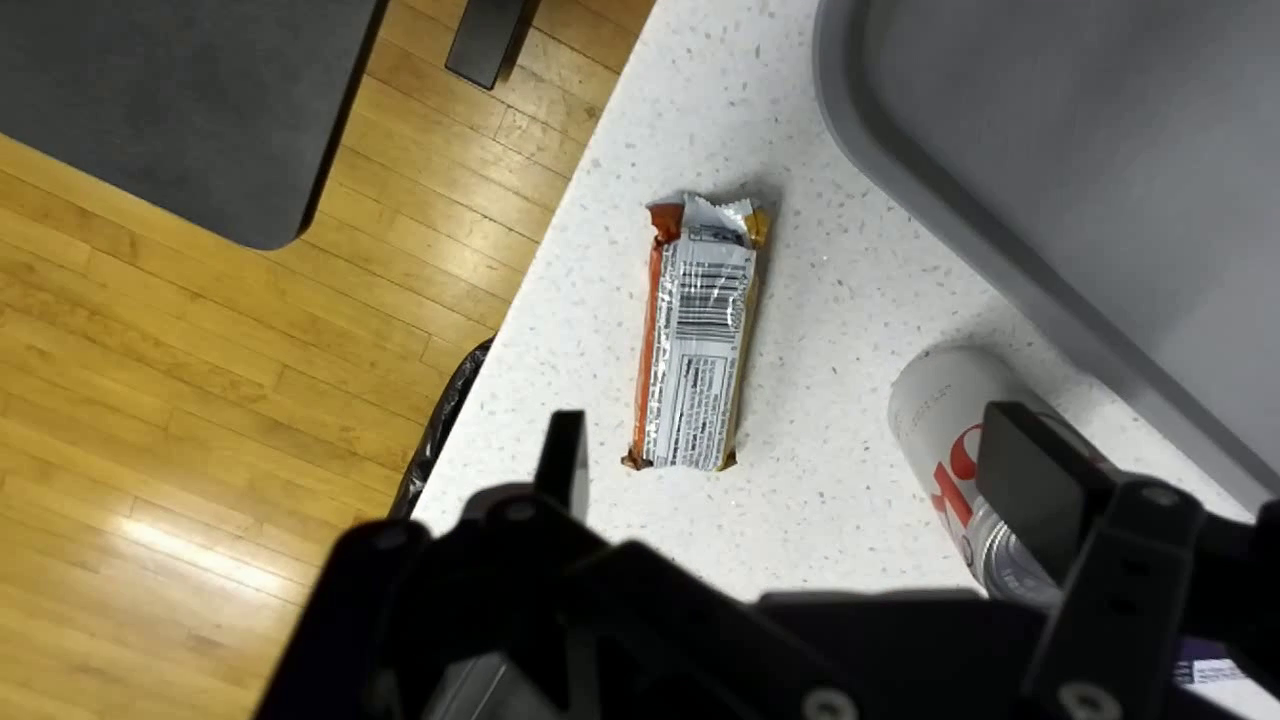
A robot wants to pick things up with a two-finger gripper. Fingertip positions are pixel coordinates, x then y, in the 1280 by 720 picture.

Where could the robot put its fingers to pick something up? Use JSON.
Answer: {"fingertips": [[617, 329], [765, 345]]}

